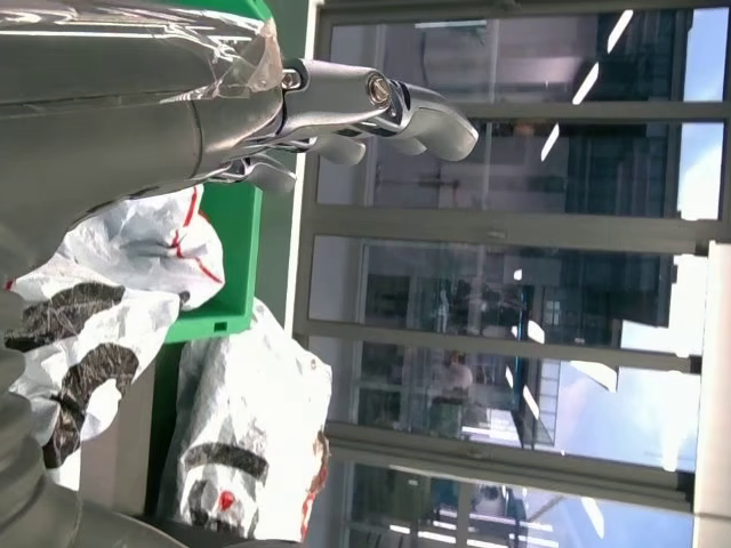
* **farther one between the surface at [440, 46] and the surface at [99, 469]:** surface at [440, 46]
* **the surface at [332, 524] vs the surface at [679, 450] closest:** surface at [679, 450]
* **the surface at [525, 114] camera depth (m):** 2.2
* **depth at the surface at [653, 304] (m):** 2.1
